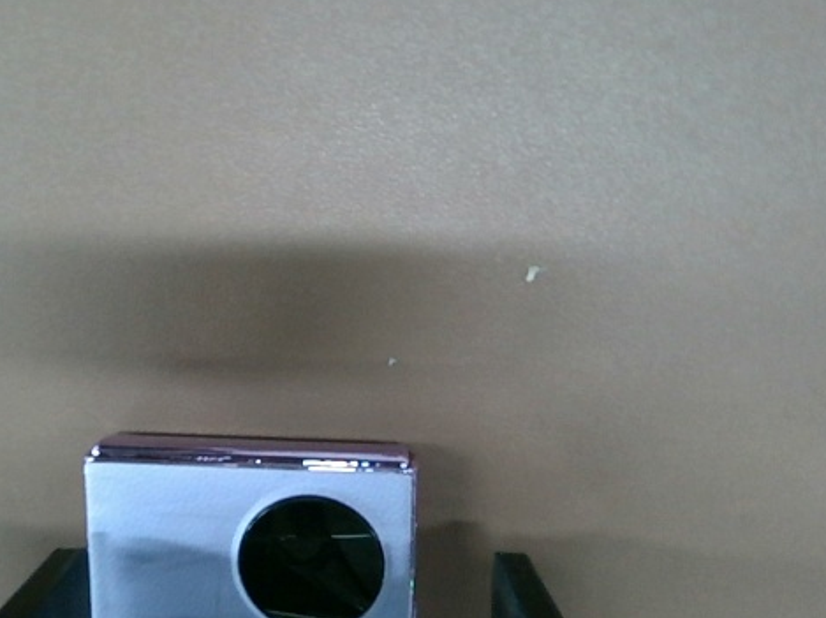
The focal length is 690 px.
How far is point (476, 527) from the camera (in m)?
0.16
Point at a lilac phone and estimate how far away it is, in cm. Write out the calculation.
Pixel: (252, 574)
Opposite edges: (90, 578), (413, 578)
Span in pixels = 413 - 90 = 323 px
True span: about 7.2 cm
Distance from the camera = focal length * true span / span in pixels = 690 * 7.2 / 323 = 15.4 cm
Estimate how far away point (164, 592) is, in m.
0.15
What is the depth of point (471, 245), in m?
0.15
